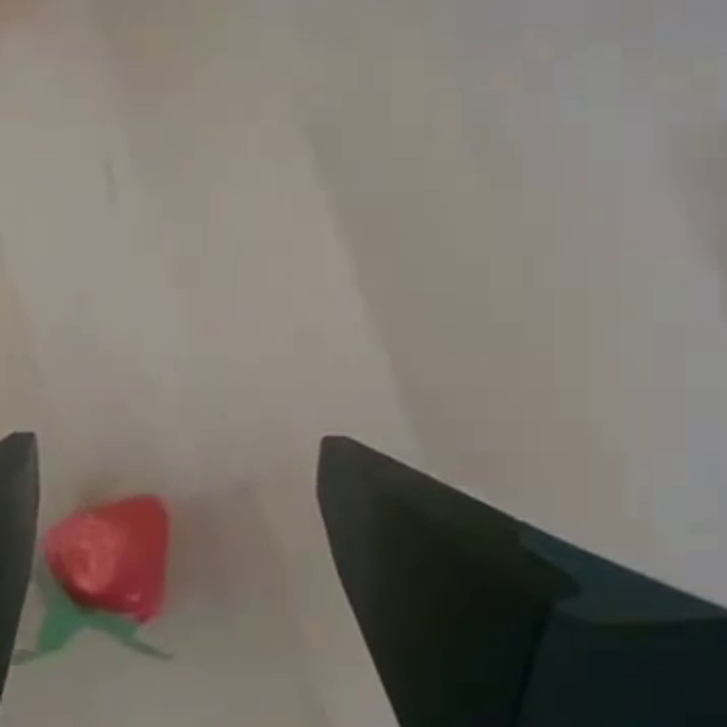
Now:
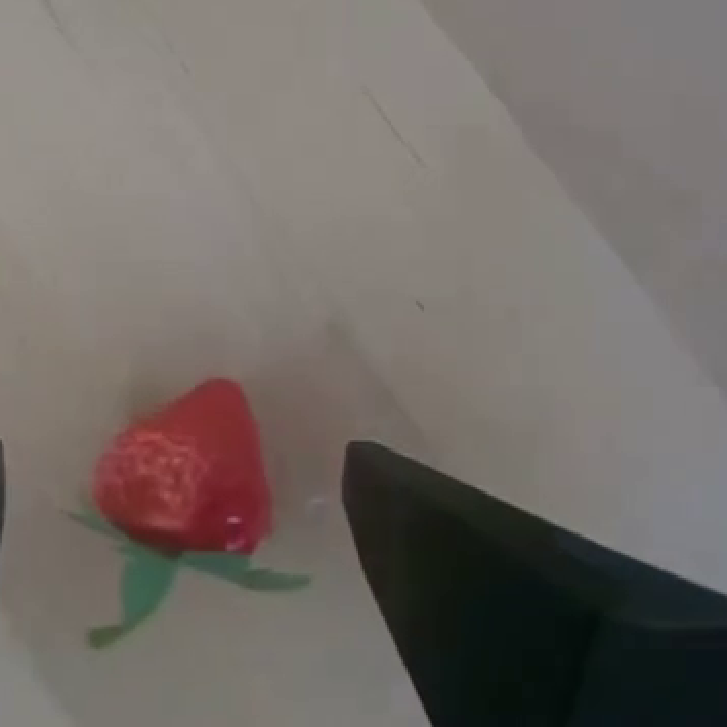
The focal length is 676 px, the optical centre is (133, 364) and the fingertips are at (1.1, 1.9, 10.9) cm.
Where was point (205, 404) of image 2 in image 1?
[138, 510]
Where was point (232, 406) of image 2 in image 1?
[156, 517]
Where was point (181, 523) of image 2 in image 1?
[99, 589]
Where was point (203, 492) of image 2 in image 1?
[120, 572]
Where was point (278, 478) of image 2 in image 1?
[173, 578]
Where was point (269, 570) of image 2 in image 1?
[146, 643]
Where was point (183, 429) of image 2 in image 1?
[119, 523]
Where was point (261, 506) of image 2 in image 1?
[156, 594]
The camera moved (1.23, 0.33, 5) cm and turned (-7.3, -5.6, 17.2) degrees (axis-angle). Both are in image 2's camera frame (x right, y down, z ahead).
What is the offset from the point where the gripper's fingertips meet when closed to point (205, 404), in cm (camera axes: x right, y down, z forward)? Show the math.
Match in image 1: (138, 510)
Lens distortion: small
Corrected for the turn = (138, 510) rotated by (7.3, 5.6, -17.2) degrees = (233, 406)
Disparity in x = 233 - 205 = 28 px
Pixels from centre = 233 - 133 = 100 px
Depth = (focal length * move right - pixels from centre * move ahead) / disparity = (676 * 1.23 - 100 * 5) / 28 = (831.48 - 500) / 28 = 331.48 / 28 = 11.8 cm
Right of the camera = (x - centre x) * depth / focal length = (205 - 133) * 11.8 / 676 = 1.3 cm
Down from the camera = (y - centre y) * depth / focal length = (404 - 364) * 11.8 / 676 = 0.7 cm
From the fingertips = (right, down, depth) - fingertips = (1.3, 0.7, 11.8) - (1.1, 1.9, 10.9) = (0.2, -1.2, 0.9) cm
If I closed now, would that point be between the fingertips? maybe
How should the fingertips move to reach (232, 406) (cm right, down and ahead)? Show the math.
Match in image 1: (156, 517)
Lens distortion: small
Corrected for the turn = (156, 517) rotated by (7.3, 5.6, -17.2) degrees = (252, 408)
Disparity in x = 252 - 232 = 20 px
Pixels from centre = 252 - 133 = 119 px
Depth = (focal length * move right - pixels from centre * move ahead) / disparity = (676 * 1.23 - 119 * 5) / 20 = (831.48 - 595) / 20 = 236.48 / 20 = 11.8 cm
Right of the camera = (x - centre x) * depth / focal length = (232 - 133) * 11.8 / 676 = 1.7 cm
Down from the camera = (y - centre y) * depth / focal length = (406 - 364) * 11.8 / 676 = 0.7 cm
From the fingertips = (right, down, depth) - fingertips = (1.7, 0.7, 11.8) - (1.1, 1.9, 10.9) = (0.6, -1.2, 0.9) cm
If I closed now, would that point be between the fingertips? maybe
